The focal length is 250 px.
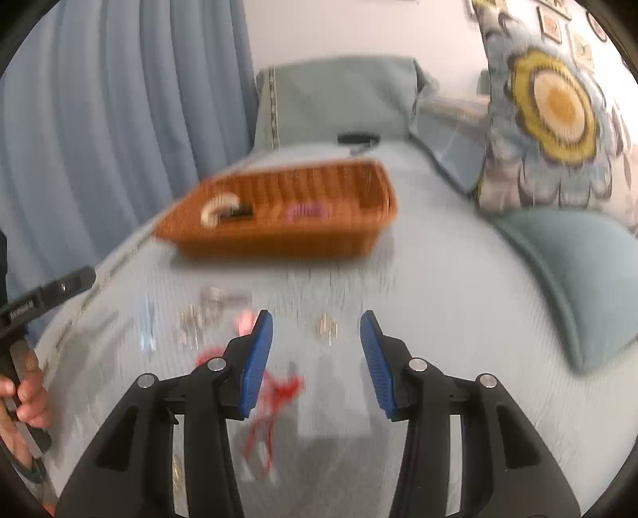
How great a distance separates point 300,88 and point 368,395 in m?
1.223

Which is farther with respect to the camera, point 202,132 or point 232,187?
point 202,132

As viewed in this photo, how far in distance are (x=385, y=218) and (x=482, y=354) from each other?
0.144 m

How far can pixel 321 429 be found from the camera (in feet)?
0.422

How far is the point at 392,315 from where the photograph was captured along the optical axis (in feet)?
0.654

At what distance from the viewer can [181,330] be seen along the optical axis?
20.7 centimetres

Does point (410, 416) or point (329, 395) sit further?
point (329, 395)

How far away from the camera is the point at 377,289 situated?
0.226 metres

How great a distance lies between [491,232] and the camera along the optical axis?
30.3 cm

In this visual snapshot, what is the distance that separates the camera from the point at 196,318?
217mm

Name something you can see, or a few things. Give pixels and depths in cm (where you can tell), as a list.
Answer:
- cream bead bracelet (217, 209)
- flowered cushion (558, 107)
- orange wicker basket (279, 243): 24.5 cm
- blue-green pillow (578, 275)

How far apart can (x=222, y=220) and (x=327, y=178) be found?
6.76 inches

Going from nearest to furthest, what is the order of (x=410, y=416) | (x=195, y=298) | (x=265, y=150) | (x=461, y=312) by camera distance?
(x=410, y=416) → (x=461, y=312) → (x=195, y=298) → (x=265, y=150)

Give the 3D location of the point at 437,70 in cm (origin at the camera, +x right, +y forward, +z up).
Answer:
(62.4, 88.5, 98.6)

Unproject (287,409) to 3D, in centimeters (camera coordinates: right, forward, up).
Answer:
(-2.1, 14.2, -10.1)

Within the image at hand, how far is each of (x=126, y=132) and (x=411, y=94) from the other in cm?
112.6

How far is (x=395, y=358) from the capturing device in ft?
0.265

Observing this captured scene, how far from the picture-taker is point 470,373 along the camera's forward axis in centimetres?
14.6
